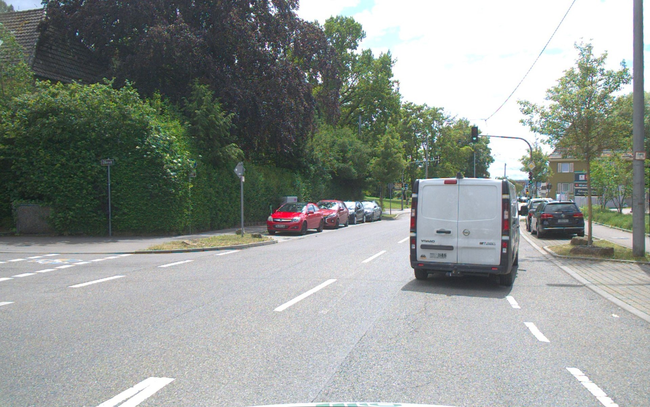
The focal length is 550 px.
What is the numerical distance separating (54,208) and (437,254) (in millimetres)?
15857

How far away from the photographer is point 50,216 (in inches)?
794

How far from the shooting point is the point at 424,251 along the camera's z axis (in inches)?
385

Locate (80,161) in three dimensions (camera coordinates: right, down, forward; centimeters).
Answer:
(-950, -139, 2078)

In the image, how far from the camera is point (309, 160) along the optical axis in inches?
1546

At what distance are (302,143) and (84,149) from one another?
1966cm

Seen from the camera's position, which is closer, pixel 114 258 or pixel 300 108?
pixel 114 258

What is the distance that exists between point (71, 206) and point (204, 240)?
5125mm

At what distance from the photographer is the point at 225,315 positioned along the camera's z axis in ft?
23.7

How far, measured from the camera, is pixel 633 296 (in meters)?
8.94

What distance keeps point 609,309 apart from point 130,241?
16.2 m

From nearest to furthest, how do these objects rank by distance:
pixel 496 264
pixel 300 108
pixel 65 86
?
pixel 496 264, pixel 65 86, pixel 300 108

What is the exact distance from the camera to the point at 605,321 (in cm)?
726

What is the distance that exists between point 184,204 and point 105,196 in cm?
312

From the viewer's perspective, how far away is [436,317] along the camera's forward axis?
7.32 meters

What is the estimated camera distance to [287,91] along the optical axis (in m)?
27.6

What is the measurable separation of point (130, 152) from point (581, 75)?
53.7 feet

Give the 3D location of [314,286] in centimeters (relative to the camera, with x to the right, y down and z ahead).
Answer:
(-28, 145, 968)

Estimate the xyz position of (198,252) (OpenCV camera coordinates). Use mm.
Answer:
(-4059, 1547, 16859)

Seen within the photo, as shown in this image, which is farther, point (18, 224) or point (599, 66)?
point (18, 224)

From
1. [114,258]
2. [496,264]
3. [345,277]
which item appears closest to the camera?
[496,264]

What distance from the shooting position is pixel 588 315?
759 centimetres

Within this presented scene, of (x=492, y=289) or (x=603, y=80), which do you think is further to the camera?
(x=603, y=80)
